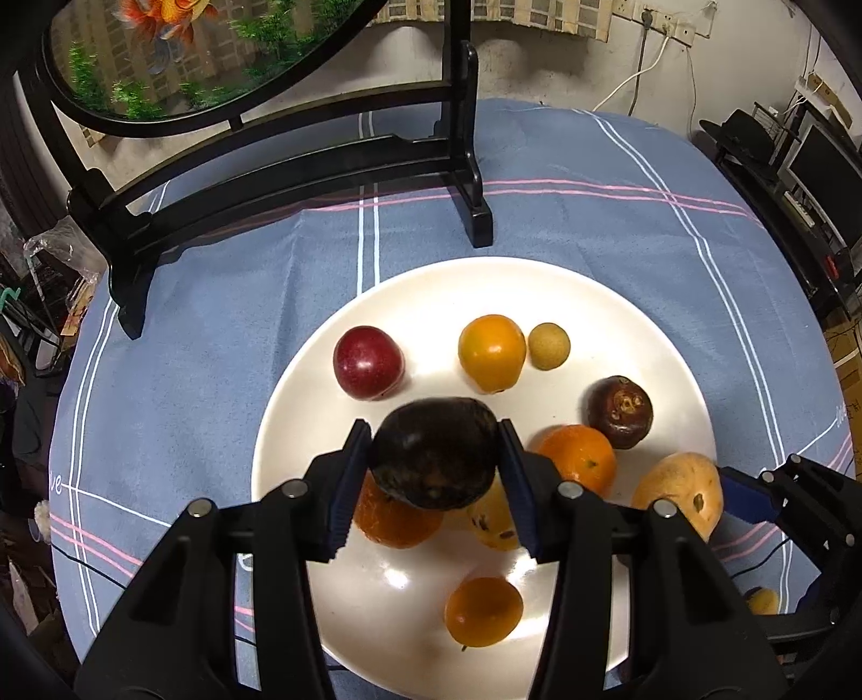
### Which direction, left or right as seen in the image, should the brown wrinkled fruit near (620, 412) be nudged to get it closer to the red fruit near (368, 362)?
left

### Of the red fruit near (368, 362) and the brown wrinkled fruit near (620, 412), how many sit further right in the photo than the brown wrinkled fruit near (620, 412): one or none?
none

